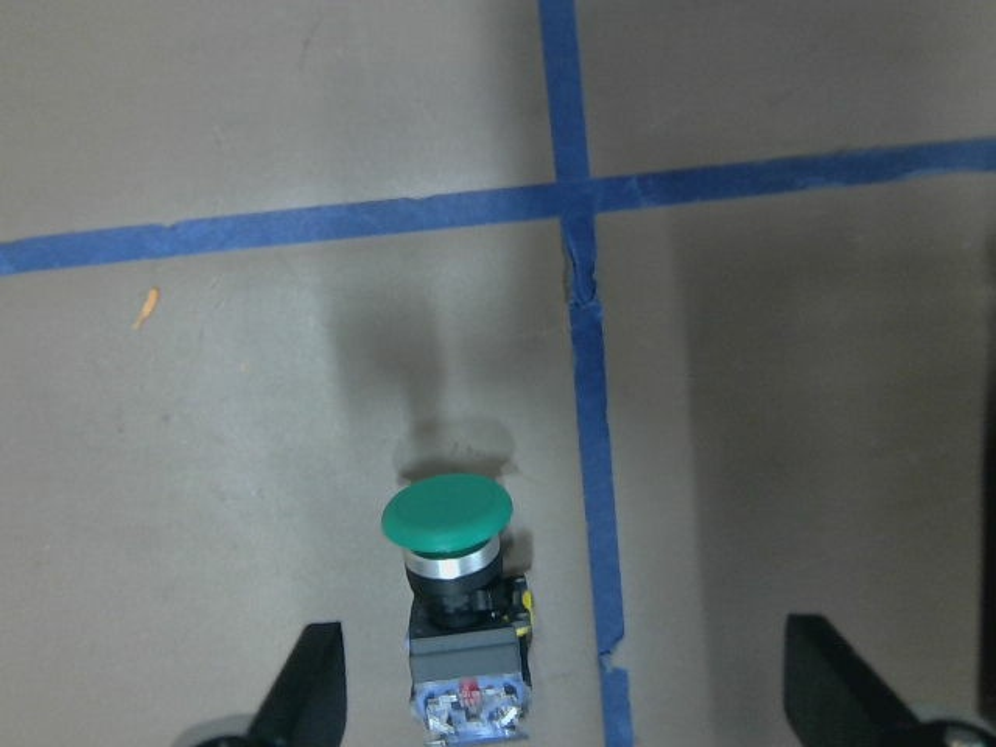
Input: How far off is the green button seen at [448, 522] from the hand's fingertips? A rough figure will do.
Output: roughly 5 cm
